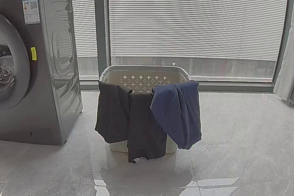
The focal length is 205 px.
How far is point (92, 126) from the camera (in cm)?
117.0
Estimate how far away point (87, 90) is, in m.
1.627
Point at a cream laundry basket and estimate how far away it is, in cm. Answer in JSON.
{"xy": [139, 75], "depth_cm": 102.6}
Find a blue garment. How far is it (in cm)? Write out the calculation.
Pixel: (178, 112)
Endpoints: (173, 83), (177, 146)
Size in the image = √((177 − 173)² + (146 − 83)²) = 63 px
Physical size ≈ 24.7 cm
Depth = focal length × physical size / size in the image = 205 × 24.7 / 63 = 80.4 cm
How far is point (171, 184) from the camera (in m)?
0.775
